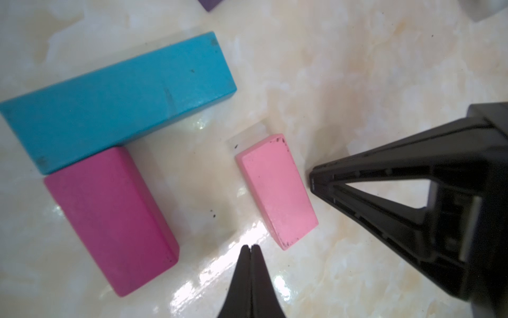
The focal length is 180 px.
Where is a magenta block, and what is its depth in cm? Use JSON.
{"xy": [99, 191], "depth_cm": 7.7}
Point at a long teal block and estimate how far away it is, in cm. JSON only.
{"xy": [85, 115], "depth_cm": 7.4}
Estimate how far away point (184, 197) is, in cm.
10.2
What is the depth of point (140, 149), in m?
0.094
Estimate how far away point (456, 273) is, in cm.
7.2
